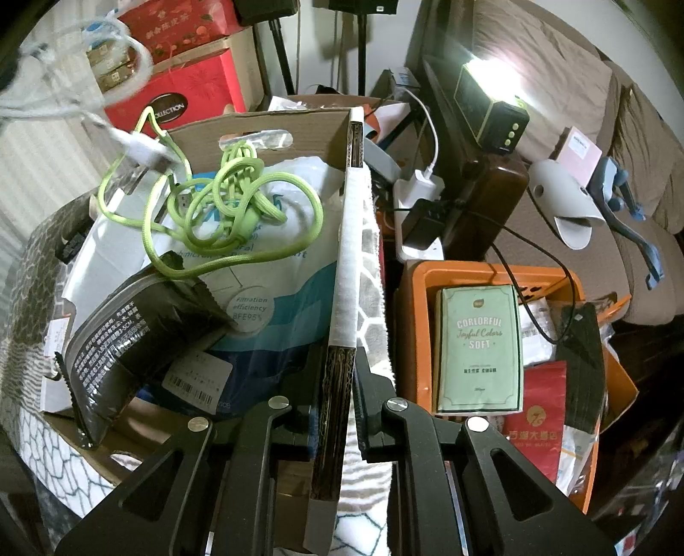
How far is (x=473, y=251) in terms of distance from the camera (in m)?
0.388

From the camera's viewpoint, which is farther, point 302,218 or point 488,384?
point 488,384

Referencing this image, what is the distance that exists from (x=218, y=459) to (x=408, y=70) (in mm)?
1028

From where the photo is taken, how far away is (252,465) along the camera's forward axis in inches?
2.06

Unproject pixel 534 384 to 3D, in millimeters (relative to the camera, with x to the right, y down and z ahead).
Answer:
(222, 111, 216)

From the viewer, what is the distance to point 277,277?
147 millimetres

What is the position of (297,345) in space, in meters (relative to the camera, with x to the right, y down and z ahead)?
(-0.019, 0.030, 0.126)

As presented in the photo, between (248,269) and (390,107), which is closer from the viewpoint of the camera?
(248,269)

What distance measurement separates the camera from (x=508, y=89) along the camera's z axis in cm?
21.5

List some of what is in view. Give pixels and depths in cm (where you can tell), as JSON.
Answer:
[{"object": "sofa", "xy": [633, 171]}, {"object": "green pack", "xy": [479, 347], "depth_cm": 21.0}, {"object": "green cord", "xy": [222, 205]}, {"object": "black pouch", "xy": [128, 334], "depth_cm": 9.8}, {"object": "orange bin", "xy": [492, 274], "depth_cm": 24.8}]

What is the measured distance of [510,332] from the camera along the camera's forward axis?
0.667 feet

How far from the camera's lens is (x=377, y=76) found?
747 mm

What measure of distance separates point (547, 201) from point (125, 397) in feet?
2.290

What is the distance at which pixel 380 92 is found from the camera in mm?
807

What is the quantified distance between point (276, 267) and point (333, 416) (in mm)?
93

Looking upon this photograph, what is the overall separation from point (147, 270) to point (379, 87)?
1034mm

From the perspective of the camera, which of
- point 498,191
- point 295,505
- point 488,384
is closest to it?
point 295,505

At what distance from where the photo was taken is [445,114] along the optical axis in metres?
0.368
